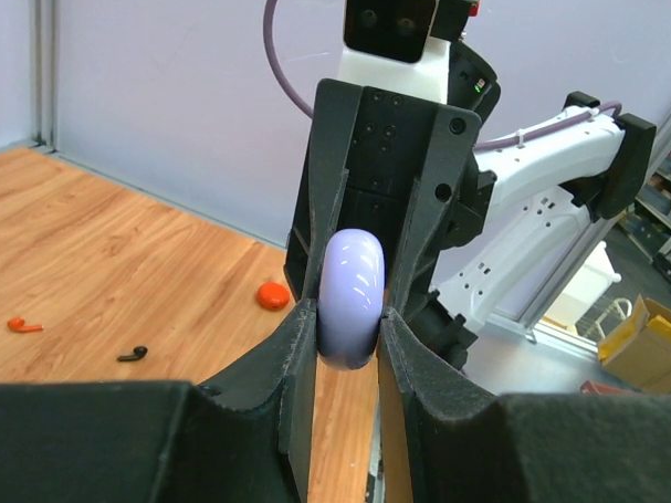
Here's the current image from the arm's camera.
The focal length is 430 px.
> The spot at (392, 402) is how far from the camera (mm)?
90
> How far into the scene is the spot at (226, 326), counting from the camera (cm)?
58.9
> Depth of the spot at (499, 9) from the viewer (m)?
0.633
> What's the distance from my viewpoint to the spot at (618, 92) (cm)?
66.0
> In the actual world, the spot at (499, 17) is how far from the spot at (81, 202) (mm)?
711
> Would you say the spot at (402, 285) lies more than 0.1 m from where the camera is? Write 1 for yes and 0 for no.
1
